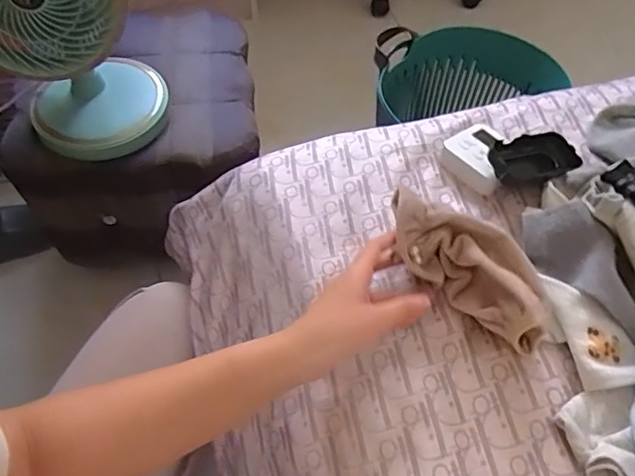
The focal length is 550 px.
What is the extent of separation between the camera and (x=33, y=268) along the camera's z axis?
1.092 meters

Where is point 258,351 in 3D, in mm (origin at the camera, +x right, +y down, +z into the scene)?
(-44, 85, 413)

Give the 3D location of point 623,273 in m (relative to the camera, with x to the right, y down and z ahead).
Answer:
(0.275, 0.032, 0.510)

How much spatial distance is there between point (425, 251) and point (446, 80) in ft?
2.557

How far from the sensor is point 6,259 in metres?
1.117

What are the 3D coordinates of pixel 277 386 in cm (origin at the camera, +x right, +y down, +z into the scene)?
(-3.0, 11.0, 40.6)

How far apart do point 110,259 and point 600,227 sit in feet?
2.786

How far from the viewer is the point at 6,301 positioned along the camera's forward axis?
3.605 ft

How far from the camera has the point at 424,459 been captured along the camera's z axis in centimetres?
44.7

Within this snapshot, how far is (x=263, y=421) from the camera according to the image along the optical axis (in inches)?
19.99

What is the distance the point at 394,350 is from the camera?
49.7 cm

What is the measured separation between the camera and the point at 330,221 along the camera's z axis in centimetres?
57.7

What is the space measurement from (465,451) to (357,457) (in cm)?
8.8

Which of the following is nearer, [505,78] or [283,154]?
[283,154]

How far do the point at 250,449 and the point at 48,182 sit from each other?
566 millimetres

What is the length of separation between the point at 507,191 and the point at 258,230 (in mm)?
270

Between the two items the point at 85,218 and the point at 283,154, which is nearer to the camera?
the point at 283,154

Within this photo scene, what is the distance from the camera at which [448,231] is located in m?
0.499

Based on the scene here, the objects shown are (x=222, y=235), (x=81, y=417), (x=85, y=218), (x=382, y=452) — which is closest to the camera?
(x=81, y=417)

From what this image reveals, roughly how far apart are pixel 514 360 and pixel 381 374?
11.9 centimetres

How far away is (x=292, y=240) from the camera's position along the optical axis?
0.565 m

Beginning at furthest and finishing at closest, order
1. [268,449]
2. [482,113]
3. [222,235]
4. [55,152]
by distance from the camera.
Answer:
[55,152]
[482,113]
[222,235]
[268,449]

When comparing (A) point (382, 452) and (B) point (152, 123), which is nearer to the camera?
(A) point (382, 452)
